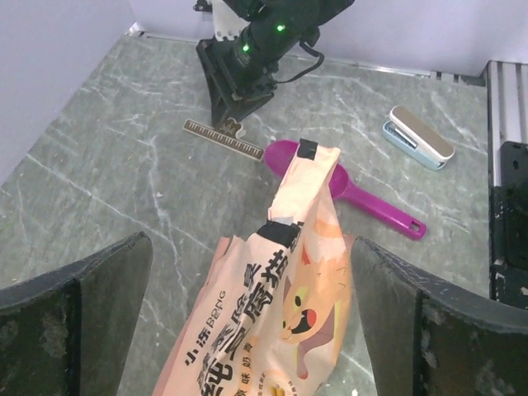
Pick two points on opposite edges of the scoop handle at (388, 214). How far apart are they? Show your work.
True size ≈ 11.0 cm
Edge pixels: (345, 189), (423, 234)
Apparent size = √((423 − 345)² + (234 − 189)²) = 90 px
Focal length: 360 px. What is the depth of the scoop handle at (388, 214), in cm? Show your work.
Depth = focal length × true size / apparent size = 360 × 11.0 / 90 = 44.0 cm
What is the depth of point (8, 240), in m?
0.50
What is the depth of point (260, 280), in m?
0.27
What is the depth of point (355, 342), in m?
0.40
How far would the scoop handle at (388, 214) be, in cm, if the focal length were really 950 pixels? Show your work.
Depth = focal length × true size / apparent size = 950 × 11.0 / 90 = 116.1 cm
